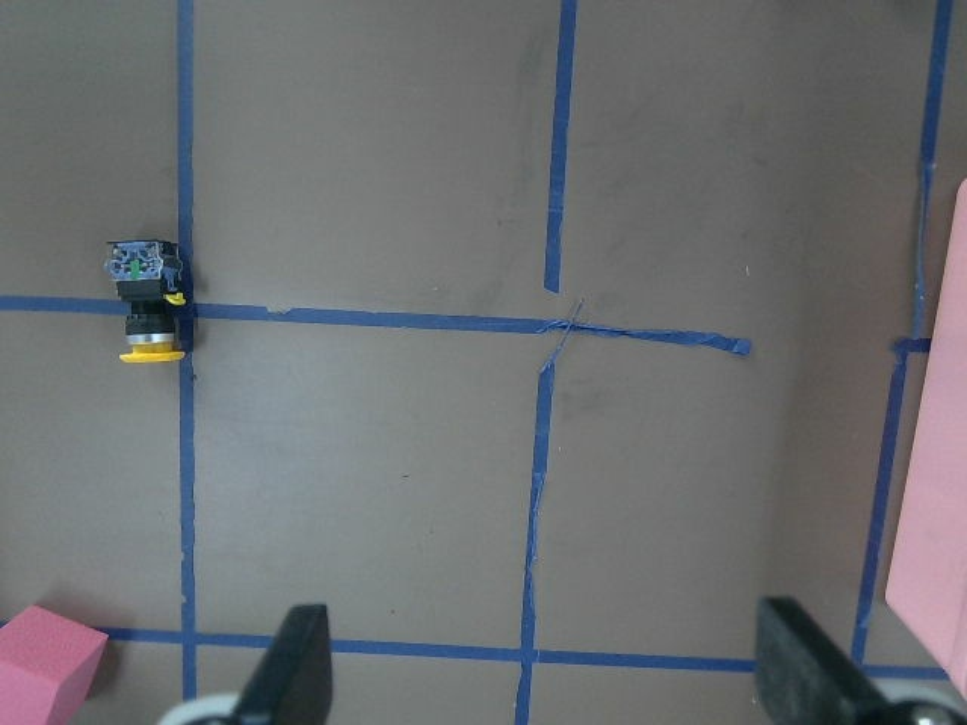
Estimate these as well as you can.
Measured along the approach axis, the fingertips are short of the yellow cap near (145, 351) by 0.287 meters.
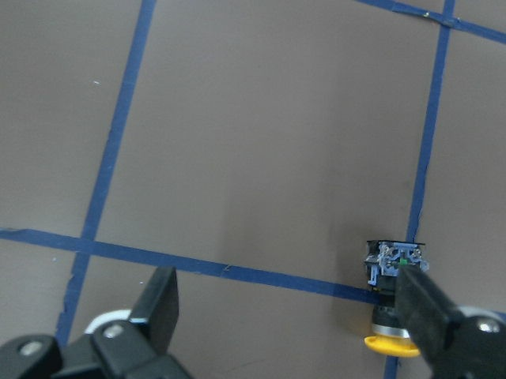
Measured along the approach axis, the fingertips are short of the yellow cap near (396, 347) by 0.083 meters.
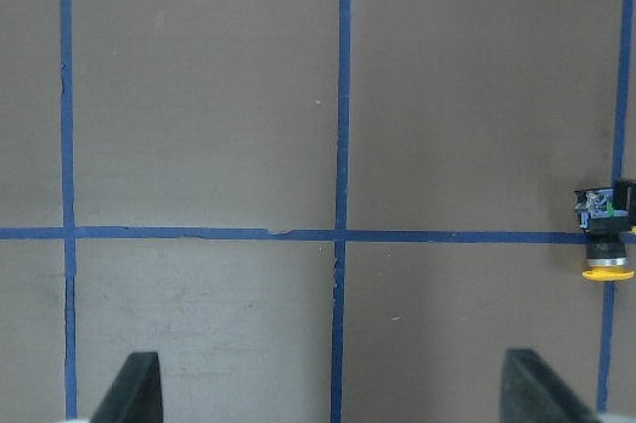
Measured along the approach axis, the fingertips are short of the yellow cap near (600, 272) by 0.320 meters.
